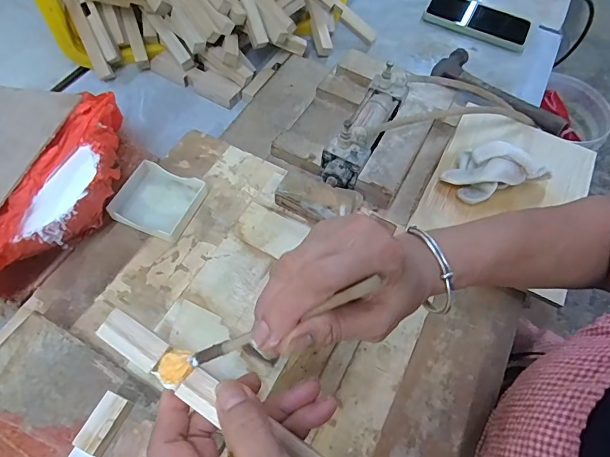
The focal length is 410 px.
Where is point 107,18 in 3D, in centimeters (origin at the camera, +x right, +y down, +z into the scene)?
(-27.2, -28.8, 56.5)

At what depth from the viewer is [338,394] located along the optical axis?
13.78 inches

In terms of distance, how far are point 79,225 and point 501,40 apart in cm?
65.9

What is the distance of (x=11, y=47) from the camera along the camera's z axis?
605mm

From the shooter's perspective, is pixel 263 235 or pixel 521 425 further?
pixel 263 235

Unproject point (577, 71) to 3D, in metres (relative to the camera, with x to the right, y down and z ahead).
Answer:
(1.171, -0.677, 1.767)

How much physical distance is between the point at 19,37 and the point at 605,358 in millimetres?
791

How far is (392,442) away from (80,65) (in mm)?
612

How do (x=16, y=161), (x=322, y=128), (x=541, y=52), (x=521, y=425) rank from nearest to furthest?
(x=521, y=425) < (x=16, y=161) < (x=322, y=128) < (x=541, y=52)

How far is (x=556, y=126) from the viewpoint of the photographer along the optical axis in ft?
1.797

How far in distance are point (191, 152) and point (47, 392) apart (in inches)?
10.71

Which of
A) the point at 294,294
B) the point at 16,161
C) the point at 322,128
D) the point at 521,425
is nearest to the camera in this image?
the point at 294,294

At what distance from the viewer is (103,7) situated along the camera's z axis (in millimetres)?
560

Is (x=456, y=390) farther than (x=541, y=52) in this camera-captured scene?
No

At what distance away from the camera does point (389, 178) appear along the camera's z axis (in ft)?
1.442

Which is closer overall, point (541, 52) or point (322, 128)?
point (322, 128)

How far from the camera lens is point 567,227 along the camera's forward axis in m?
0.313

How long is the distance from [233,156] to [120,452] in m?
0.304

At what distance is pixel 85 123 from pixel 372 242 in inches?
12.78

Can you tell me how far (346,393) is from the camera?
350mm

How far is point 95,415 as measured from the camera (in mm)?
300

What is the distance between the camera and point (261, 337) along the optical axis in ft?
0.653

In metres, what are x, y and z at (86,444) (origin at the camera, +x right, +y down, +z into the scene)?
(-0.152, 0.151, 0.287)
